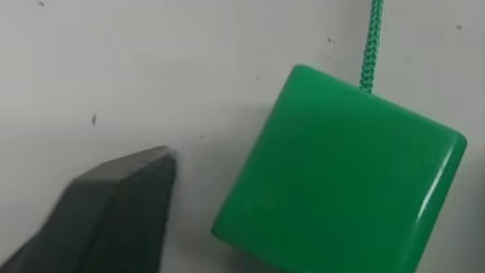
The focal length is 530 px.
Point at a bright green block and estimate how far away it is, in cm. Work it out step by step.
Location: (337, 197)
Opposite edges: (255, 146), (430, 230)
Size in the image = √((430 − 255)² + (230 − 146)²) = 194 px
Actual size ≈ 2.9 cm
Depth = focal length × actual size ÷ size in the image = 530 × 2.9 ÷ 194 = 7.9 cm
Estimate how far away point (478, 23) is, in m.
0.107
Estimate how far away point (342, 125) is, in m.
0.082
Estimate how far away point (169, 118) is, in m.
0.105
